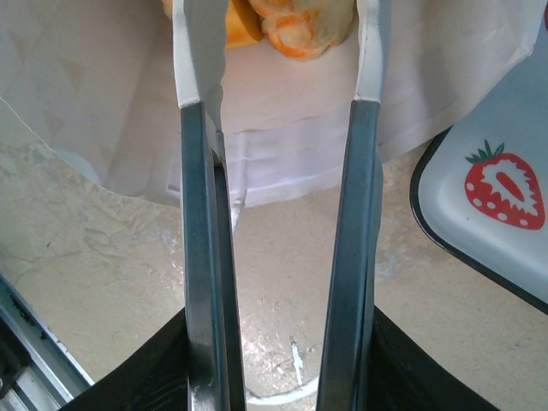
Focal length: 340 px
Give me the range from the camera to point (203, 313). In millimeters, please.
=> 77 mm.
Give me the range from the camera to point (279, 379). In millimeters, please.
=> 269 mm.
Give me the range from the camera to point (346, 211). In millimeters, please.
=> 83 mm.
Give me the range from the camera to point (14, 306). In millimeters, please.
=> 332 mm.
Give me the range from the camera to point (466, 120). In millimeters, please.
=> 242 mm.
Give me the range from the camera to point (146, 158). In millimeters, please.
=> 186 mm.
